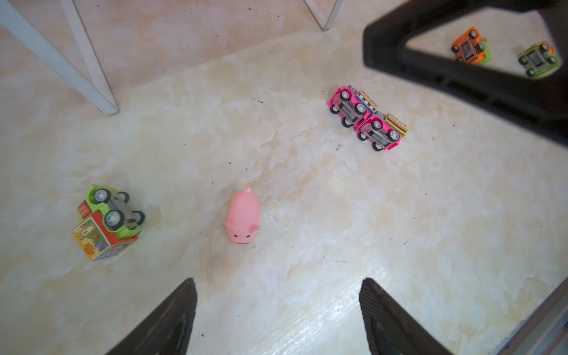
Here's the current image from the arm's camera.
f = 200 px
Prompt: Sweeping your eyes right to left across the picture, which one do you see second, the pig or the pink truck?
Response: the pig

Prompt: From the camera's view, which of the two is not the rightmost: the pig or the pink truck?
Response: the pig

